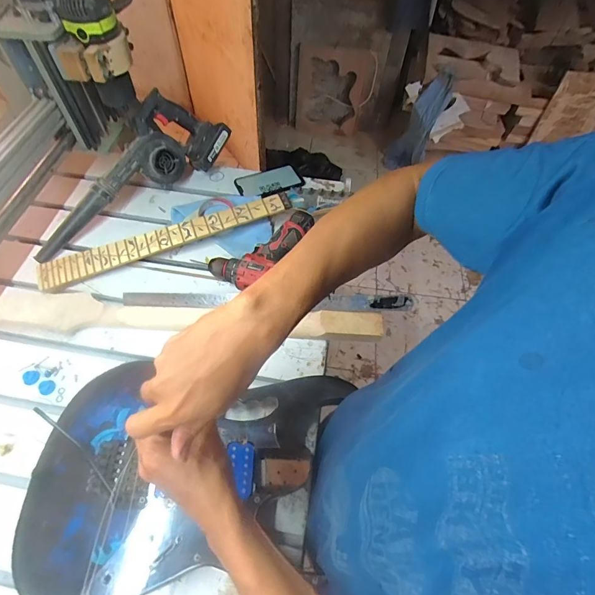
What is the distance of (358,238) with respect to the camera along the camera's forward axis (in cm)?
34.2

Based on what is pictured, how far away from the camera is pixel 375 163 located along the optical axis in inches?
82.68

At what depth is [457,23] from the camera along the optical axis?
180.0 cm

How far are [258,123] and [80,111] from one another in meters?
1.128

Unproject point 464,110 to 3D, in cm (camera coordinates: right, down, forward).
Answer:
(79.9, -90.2, 176.2)

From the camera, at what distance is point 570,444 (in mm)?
175

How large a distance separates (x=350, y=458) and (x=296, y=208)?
0.516m

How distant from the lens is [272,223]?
0.772 m

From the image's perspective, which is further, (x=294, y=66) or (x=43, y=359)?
(x=294, y=66)

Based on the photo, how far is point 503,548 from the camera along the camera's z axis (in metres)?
0.199

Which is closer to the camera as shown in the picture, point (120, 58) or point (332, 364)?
point (120, 58)

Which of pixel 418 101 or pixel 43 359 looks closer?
pixel 43 359

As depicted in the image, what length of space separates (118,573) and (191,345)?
332 mm

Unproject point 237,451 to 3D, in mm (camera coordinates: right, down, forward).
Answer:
(-84, 211, 498)

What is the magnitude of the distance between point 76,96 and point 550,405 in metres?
0.799

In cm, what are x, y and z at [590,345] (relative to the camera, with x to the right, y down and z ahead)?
(14.0, 2.3, 18.1)

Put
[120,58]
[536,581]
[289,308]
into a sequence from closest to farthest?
[536,581]
[289,308]
[120,58]

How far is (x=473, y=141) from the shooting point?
1.955 metres

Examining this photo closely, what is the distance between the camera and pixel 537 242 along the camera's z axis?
24.5 centimetres

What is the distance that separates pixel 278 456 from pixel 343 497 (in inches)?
6.58

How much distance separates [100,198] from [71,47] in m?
0.252

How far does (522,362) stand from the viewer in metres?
0.207

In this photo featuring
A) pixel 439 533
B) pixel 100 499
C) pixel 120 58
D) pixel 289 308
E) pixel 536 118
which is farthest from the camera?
pixel 536 118
